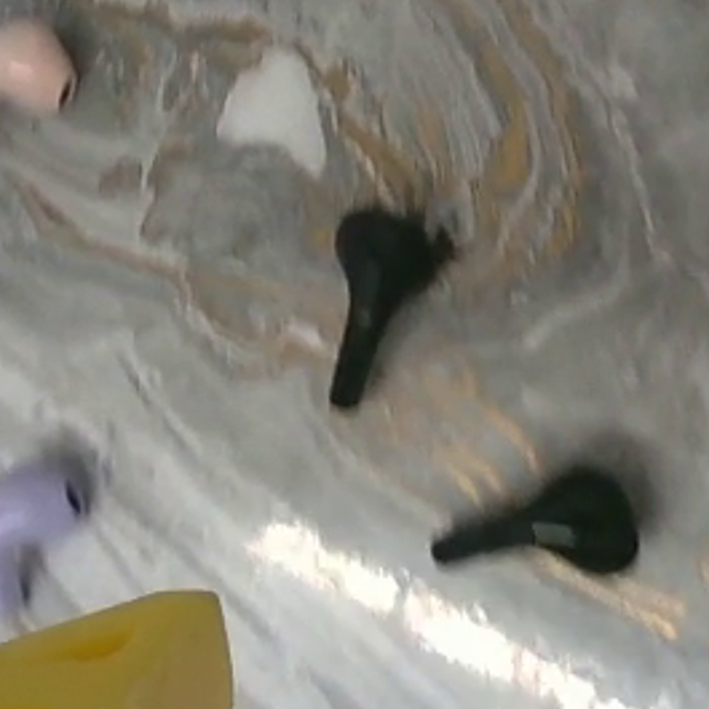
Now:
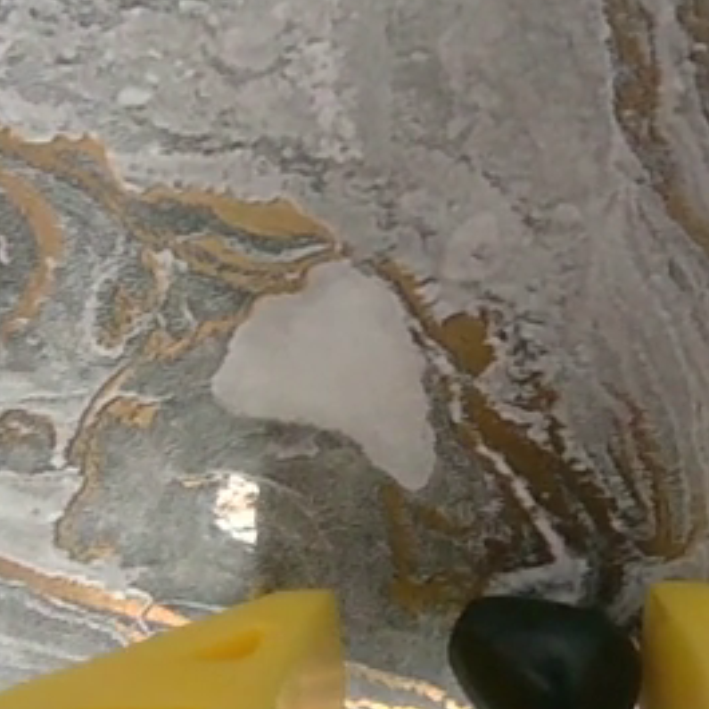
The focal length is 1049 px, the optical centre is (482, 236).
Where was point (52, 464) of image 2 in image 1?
[141, 188]
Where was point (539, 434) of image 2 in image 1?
[375, 130]
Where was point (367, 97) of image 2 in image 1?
out of view
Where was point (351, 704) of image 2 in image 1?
[289, 317]
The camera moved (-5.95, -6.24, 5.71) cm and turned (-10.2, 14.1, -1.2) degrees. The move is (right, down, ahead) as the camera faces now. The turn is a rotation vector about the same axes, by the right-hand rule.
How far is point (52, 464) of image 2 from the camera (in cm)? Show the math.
In image 1: (141, 188)
Lens distortion: small
With the camera's turn undone = (141, 188) rotated by (10.2, -14.1, 1.2) degrees = (-188, -33)
Shift in y = -33 - 464 = -497 px
Pixels from centre = -33 - 236 = -269 px
Depth = (focal length * move down - pixels from centre * move ahead) / shift = (1049 * (-6.24) - (-269) * 5.71) / (-497) = (-6545.76 - (-1535.99)) / (-497) = -5009.77 / (-497) = 10.1 cm
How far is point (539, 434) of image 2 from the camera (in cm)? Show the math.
In image 1: (375, 130)
Lens distortion: small
With the camera's turn undone = (375, 130) rotated by (10.2, -14.1, 1.2) degrees = (97, -83)
Shift in y = -83 - 434 = -517 px
Pixels from centre = -83 - 236 = -319 px
Depth = (focal length * move down - pixels from centre * move ahead) / shift = (1049 * (-6.24) - (-319) * 5.71) / (-517) = (-6545.76 - (-1821.49)) / (-517) = -4724.27 / (-517) = 9.1 cm
